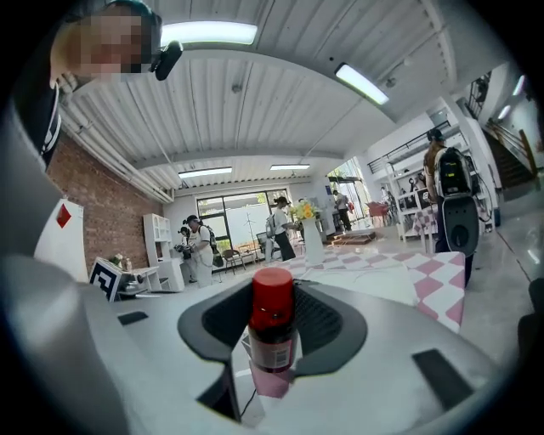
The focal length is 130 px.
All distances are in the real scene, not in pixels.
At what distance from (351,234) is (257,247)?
3305mm

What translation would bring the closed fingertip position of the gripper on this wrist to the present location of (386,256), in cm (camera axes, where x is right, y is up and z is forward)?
(48.2, -12.2, 31.1)

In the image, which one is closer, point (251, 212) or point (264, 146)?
point (264, 146)

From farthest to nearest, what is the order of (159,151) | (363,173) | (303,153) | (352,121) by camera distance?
(363,173)
(303,153)
(352,121)
(159,151)

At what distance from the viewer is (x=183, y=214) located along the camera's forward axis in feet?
12.874

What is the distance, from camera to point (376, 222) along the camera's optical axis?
4.426m

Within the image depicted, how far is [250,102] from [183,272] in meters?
4.382

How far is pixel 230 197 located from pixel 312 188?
10.136 ft

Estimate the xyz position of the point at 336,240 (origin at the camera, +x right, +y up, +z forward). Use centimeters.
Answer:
(225.8, -94.0, 423.4)

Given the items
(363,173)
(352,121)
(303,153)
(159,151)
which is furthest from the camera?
(363,173)

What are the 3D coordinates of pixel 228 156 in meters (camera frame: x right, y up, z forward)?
(-0.976, 1.273, 2.607)

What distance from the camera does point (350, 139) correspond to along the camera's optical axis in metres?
2.997

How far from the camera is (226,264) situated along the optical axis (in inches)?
152.58

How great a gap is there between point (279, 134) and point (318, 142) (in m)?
1.042

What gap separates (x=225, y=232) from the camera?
4.331 meters

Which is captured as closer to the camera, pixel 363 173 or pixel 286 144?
pixel 286 144

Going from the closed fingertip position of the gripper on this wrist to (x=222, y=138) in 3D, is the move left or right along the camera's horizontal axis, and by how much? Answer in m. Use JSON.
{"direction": "left", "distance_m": 1.001}

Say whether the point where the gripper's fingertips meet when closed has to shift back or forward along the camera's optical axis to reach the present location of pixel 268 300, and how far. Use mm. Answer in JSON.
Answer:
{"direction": "back", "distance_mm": 24}

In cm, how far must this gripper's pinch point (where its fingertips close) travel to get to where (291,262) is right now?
70.3

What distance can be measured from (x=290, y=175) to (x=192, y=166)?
3.425 metres

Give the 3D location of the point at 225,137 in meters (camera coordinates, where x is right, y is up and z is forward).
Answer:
(-0.939, 1.551, 2.265)

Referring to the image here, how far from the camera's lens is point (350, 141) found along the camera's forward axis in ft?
10.081

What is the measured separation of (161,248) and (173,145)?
112.60 inches

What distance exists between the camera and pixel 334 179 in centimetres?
437.1

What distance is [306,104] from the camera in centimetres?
182.5

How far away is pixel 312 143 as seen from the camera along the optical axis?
10.048 ft

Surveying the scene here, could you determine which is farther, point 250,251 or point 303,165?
point 250,251
